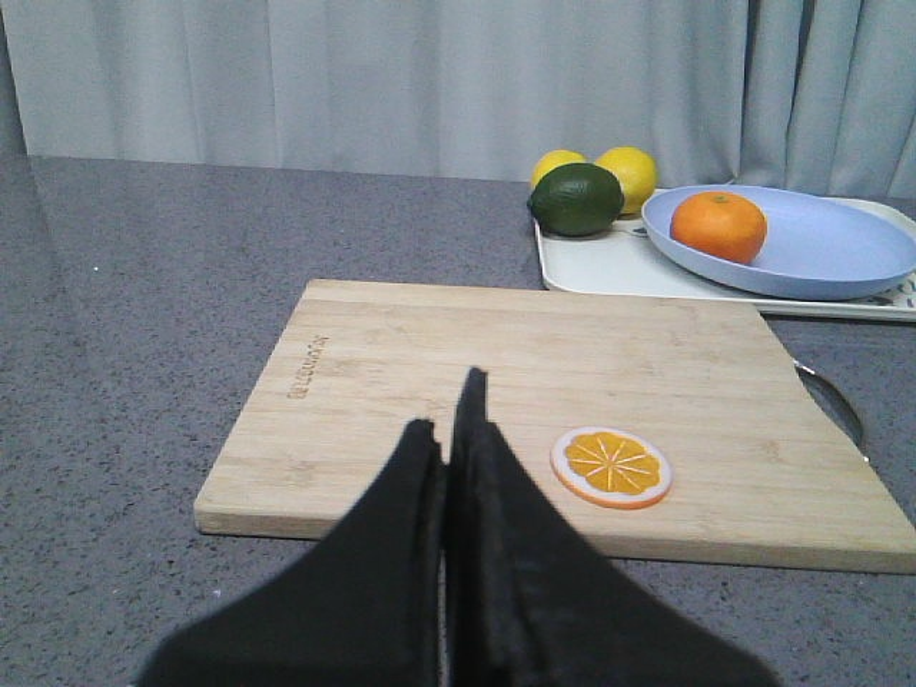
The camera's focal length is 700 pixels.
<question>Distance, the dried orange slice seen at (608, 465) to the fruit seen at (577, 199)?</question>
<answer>Approximately 13.1 in</answer>
